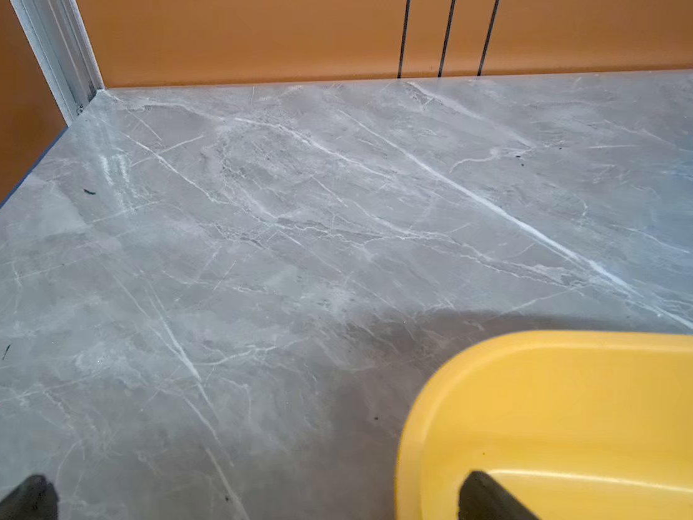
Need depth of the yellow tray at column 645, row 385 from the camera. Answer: Roughly 14.7 cm
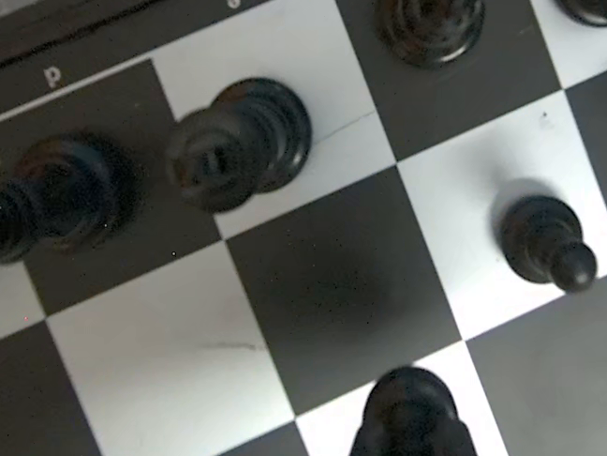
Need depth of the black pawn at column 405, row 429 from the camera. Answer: Roughly 9.9 cm
